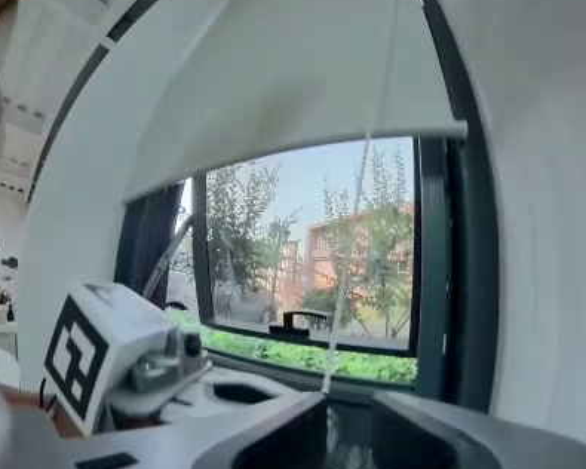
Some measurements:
Say which is nearer to the lens: pixel 419,232 or pixel 267,408.
Pixel 267,408
When you look at this picture and think about how far things are from the camera, which would you say is nearer, pixel 433,300 or pixel 241,177?
Pixel 433,300
camera to pixel 205,248 distance pls
(in millimetres) No need to be exact.
Around 728mm
depth of pixel 408,244
(in millimetres) No need to be exact.
Around 430mm
Can you estimate how far pixel 267,408 is from pixel 260,337 in millimetres? No need to be exact.
Around 577mm
what is distance of pixel 260,337 to the camera
(in millimetres) No need to be exact.
Around 601mm
